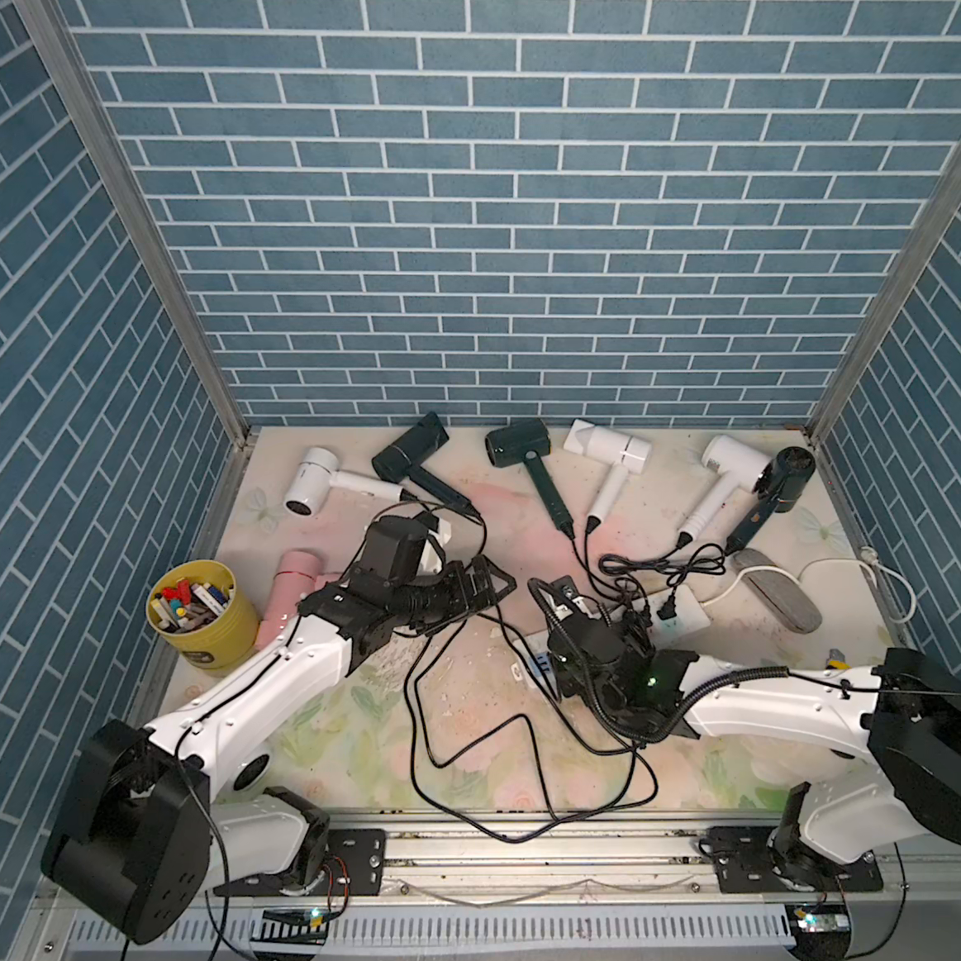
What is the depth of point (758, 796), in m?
0.813
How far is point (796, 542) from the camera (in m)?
1.079
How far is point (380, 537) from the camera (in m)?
0.644
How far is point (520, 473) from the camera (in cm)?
116.1
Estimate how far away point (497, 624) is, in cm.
95.2
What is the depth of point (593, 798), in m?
0.806
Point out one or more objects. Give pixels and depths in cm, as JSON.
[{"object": "dark green dryer right corner", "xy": [779, 485], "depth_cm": 106.8}, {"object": "white hair dryer", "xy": [314, 475], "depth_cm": 109.3}, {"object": "dark green dryer angled nozzle", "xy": [403, 459], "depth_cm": 111.4}]
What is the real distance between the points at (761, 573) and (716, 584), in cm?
7.2
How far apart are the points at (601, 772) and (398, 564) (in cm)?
42.6
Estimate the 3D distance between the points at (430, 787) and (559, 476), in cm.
58.0
